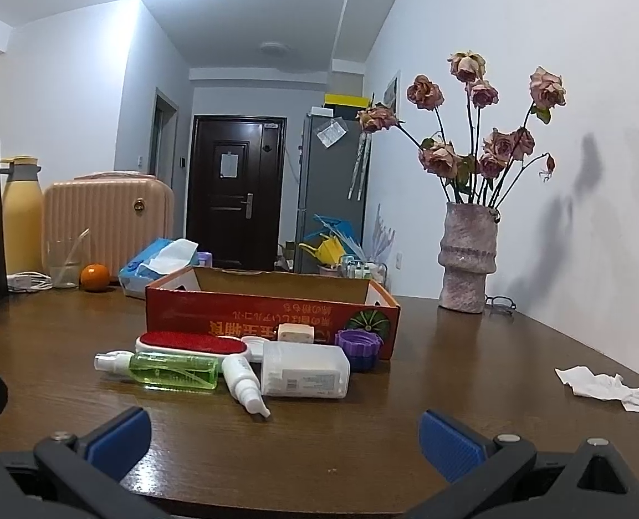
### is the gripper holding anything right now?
No, the gripper is open and not holding anything.

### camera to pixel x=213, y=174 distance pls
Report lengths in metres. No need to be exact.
4.97 metres

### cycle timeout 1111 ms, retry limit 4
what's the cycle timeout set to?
1111 ms

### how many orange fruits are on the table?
one

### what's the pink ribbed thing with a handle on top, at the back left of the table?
a small suitcase

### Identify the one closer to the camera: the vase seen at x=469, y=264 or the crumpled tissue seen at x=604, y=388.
the crumpled tissue

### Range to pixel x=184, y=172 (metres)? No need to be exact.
4.77 metres

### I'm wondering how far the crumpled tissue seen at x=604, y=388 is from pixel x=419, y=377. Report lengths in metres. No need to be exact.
0.27 metres

